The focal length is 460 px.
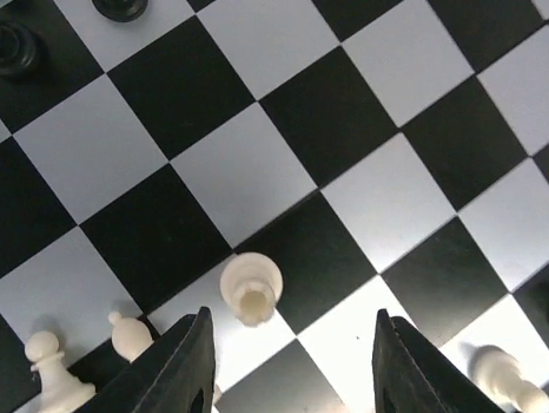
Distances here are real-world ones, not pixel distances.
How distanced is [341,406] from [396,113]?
0.092 m

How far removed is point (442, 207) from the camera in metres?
0.144

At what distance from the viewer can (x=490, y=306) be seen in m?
0.146

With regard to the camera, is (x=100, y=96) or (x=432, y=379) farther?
(x=100, y=96)

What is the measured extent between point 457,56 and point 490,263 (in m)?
0.067

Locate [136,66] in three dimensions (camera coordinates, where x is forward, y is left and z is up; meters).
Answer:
(0.134, 0.040, 0.041)

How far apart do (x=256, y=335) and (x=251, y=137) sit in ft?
0.194

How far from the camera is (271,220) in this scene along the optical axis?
13.9cm

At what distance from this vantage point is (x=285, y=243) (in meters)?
0.140

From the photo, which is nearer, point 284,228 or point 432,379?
point 432,379

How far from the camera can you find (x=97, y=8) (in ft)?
0.424

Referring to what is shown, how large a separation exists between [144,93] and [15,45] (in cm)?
3.5

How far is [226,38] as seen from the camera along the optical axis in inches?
5.35

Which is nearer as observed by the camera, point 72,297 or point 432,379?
point 432,379

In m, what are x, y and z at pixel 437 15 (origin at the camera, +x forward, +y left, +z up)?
(0.141, -0.052, 0.061)

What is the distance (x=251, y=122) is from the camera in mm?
138

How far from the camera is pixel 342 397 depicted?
0.471 ft

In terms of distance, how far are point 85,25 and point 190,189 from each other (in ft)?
0.185

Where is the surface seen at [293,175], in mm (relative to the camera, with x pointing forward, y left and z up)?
(139, -6, 10)

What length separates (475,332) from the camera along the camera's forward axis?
0.146 m

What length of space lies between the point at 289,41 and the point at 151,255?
7.6cm
